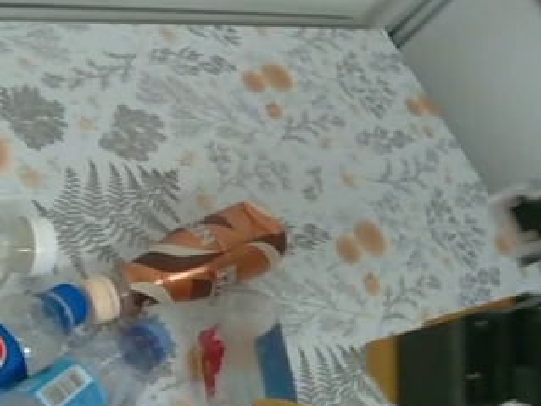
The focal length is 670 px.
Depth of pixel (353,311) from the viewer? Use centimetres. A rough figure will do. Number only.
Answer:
62
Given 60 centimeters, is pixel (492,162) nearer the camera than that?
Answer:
Nope
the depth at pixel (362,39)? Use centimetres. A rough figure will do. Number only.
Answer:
89
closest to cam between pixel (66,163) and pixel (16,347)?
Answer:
pixel (16,347)
